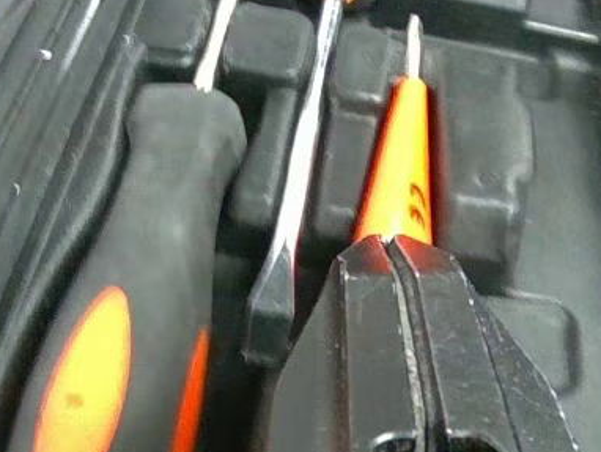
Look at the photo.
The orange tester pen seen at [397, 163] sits 11.9 centimetres from the camera.
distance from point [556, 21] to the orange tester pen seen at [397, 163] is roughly 7.3 centimetres
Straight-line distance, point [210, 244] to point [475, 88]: 6.5 centimetres.
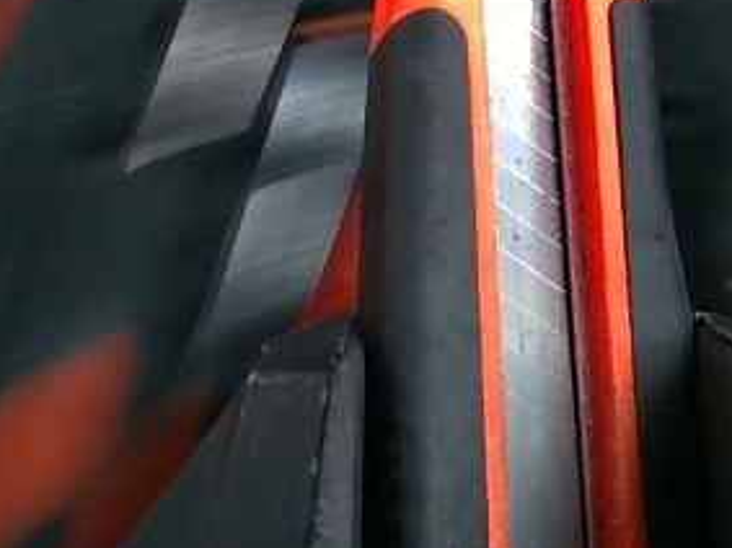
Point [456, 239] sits 9.0 centimetres from the camera.
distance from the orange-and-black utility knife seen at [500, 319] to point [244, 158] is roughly 11.1 centimetres
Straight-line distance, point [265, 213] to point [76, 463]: 5.7 centimetres.
